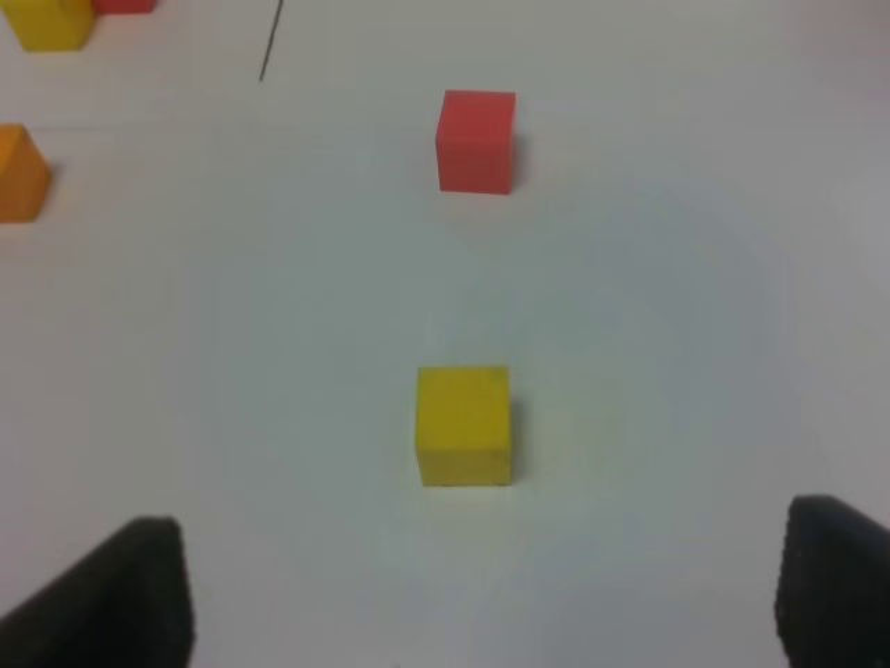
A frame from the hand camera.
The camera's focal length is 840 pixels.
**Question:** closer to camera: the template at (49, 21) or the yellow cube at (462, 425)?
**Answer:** The yellow cube

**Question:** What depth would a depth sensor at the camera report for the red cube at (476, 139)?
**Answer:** About 45.6 cm

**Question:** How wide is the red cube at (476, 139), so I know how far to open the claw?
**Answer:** About 4.1 cm

